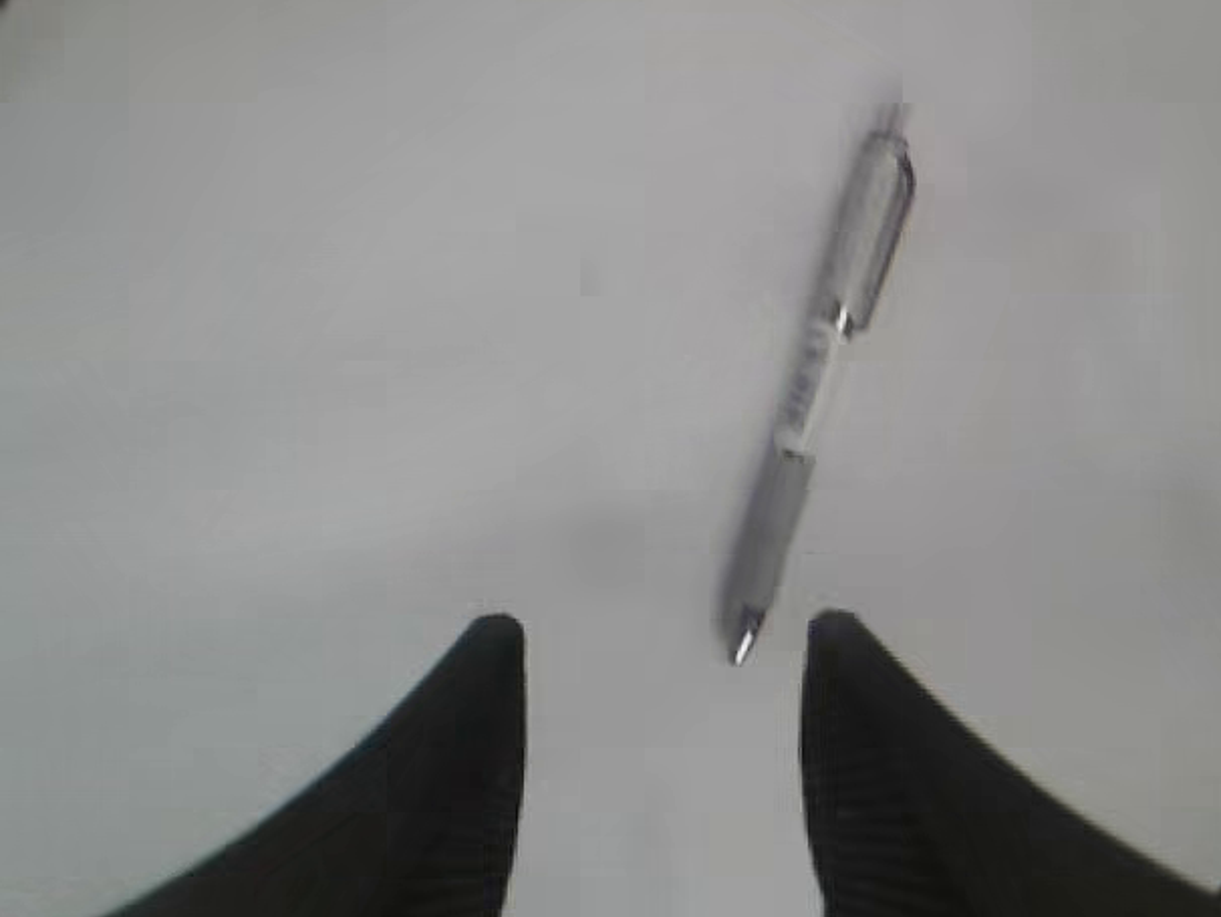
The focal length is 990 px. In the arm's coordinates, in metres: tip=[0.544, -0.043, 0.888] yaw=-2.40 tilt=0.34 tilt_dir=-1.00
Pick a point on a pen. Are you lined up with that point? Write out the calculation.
Pen: pixel (817, 377)
Where the gripper would land: (626, 538)
Gap right in the image ≈ 0.046 m
Gap up in the image ≈ 0.040 m
Image right, in the arm's axes = (cos(yaw), sin(yaw)) = (cos(-2.40), sin(-2.40)) = (-0.737, -0.675)
Image up, in the arm's axes = (-sin(yaw), cos(yaw)) = (0.675, -0.737)
Move = gap right · image right + gap up · image up = 0.046 · (-0.737, -0.675) + 0.040 · (0.675, -0.737) = (-0.007, -0.061) m
Target = tip + move = (0.544, -0.043) + (-0.007, -0.061) = (0.537, -0.104) m
Length of the move = √((-0.007)² + (-0.061)²) = 0.061 m
Lined up (within 0.02 m)? 0.061 ≥ 0.02, so no
